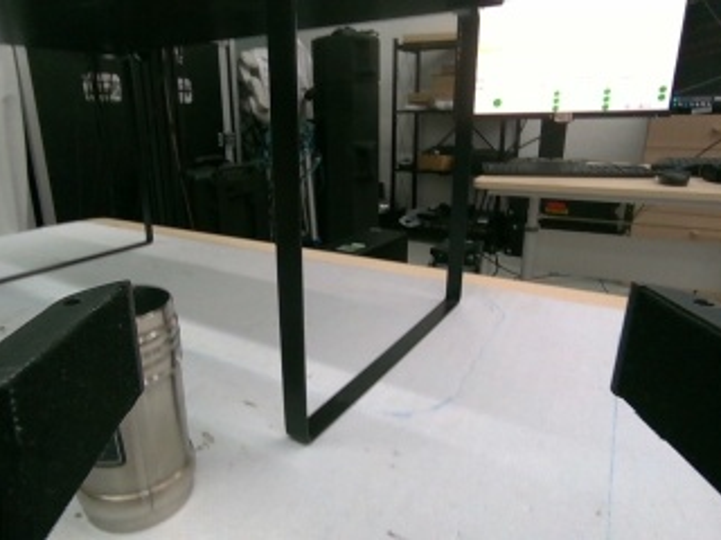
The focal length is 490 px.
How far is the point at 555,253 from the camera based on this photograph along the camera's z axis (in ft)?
5.21

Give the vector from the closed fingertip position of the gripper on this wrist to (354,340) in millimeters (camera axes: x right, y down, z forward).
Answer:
(-6, 39, 203)

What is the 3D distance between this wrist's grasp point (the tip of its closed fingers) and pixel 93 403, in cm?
6.1

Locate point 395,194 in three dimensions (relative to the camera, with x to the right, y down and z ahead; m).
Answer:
(0.237, -0.529, 3.456)

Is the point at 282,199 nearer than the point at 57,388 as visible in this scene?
No

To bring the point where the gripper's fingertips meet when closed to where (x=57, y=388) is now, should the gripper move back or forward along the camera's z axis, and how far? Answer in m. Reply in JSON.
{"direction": "back", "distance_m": 0.050}

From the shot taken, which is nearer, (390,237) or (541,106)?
(541,106)

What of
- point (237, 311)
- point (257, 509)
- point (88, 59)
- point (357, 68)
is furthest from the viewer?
point (357, 68)

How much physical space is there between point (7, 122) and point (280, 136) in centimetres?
195.1

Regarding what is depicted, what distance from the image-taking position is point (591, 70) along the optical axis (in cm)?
143.6

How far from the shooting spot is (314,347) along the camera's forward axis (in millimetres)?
306

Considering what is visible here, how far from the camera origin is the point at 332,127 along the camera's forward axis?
2.52 metres

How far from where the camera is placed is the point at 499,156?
107.93 inches

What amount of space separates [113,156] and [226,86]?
83.9 cm

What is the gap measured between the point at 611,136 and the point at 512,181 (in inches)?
74.51

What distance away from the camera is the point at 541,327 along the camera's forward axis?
336mm

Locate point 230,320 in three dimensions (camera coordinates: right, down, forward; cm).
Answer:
(-9.2, 3.6, 34.3)

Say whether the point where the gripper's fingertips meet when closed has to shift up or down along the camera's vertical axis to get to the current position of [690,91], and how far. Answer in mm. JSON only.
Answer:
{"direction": "up", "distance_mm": 484}

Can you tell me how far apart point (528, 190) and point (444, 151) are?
195.6 cm

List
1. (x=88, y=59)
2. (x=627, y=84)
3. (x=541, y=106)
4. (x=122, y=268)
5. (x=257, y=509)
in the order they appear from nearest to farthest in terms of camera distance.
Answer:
(x=257, y=509)
(x=122, y=268)
(x=627, y=84)
(x=541, y=106)
(x=88, y=59)

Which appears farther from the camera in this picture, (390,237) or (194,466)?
(390,237)

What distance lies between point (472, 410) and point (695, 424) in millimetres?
172

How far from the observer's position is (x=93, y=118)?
191.9 centimetres

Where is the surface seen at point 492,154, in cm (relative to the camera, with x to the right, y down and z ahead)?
(76.6, -68.1, 292.0)

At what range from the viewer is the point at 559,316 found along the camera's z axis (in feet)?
1.17

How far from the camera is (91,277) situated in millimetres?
433

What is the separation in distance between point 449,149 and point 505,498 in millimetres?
3108
